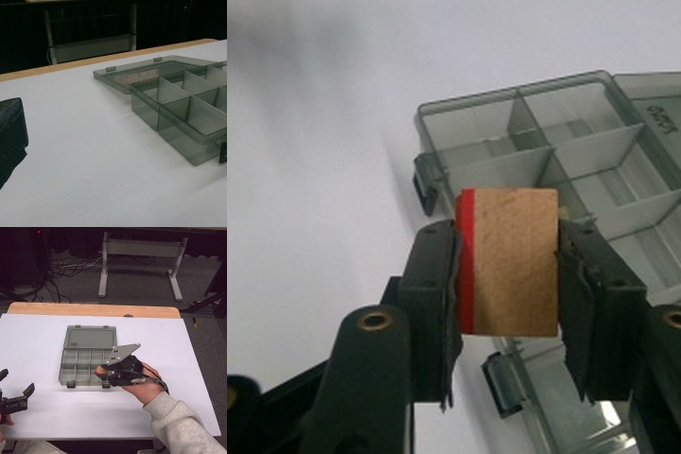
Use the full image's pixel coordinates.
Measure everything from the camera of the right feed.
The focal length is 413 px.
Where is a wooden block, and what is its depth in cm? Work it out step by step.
Location: (509, 260)
Edge pixels: (507, 187), (507, 335)
Span in the image = 335 − 187 = 148 px
Real span ≈ 3.0 cm
Distance = focal length × real span ÷ span in the image = 413 × 3.0 ÷ 148 = 8.4 cm
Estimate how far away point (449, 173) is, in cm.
21.6
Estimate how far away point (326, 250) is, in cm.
23.2
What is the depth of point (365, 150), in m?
0.269
